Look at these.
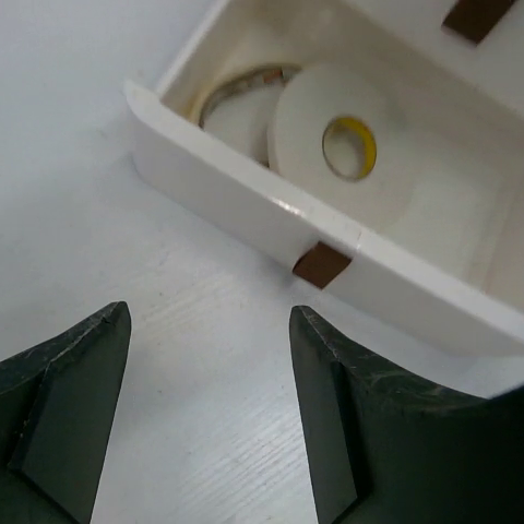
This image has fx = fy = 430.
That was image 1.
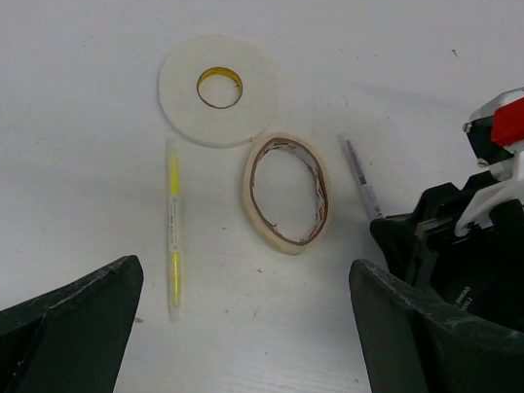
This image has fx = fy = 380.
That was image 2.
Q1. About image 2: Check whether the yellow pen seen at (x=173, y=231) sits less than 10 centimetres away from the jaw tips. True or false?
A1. False.

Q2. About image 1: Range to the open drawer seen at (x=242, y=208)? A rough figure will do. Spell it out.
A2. Twenty-four centimetres.

